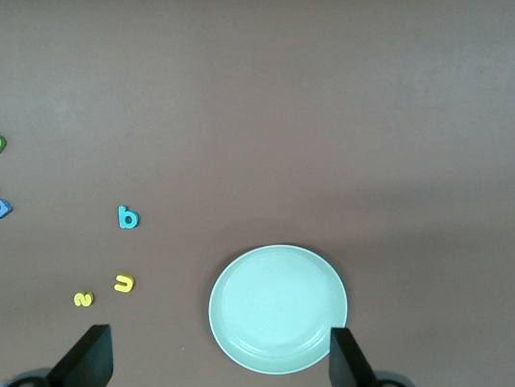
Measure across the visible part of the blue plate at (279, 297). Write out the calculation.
True size ≈ 20.0 cm
Edges: (243, 365), (311, 251)
Size in pixels = √((311 - 243)² + (365 - 251)²) = 133 px
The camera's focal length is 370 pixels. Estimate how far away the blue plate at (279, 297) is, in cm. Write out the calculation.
Distance from the camera = focal length × true size / size in pixels = 370 × 20.0 / 133 = 55.6 cm
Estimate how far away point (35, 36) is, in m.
0.482
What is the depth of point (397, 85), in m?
0.503
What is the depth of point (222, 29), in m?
0.486
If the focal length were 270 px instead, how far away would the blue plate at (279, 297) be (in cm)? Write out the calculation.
Distance from the camera = focal length × true size / size in pixels = 270 × 20.0 / 133 = 40.6 cm
